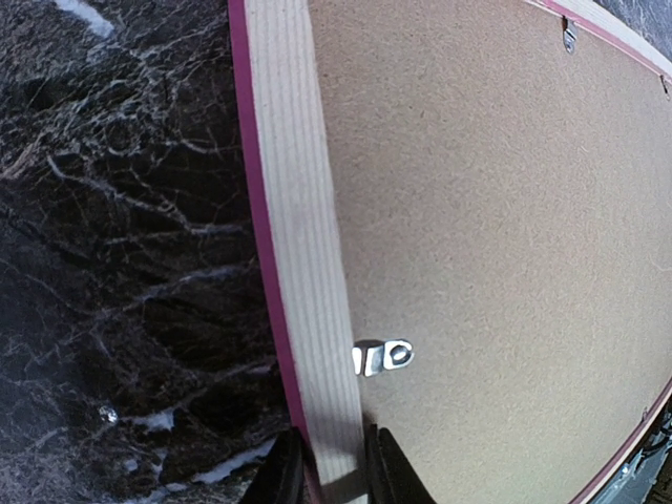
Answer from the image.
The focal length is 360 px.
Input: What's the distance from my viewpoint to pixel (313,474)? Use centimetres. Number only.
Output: 8.8
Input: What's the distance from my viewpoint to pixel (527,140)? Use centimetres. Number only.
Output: 10.7
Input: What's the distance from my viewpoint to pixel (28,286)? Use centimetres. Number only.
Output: 6.7
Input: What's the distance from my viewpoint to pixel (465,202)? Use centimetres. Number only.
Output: 10.0
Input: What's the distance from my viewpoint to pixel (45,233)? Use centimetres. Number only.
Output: 6.7
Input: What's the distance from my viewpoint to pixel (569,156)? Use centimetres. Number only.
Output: 11.6
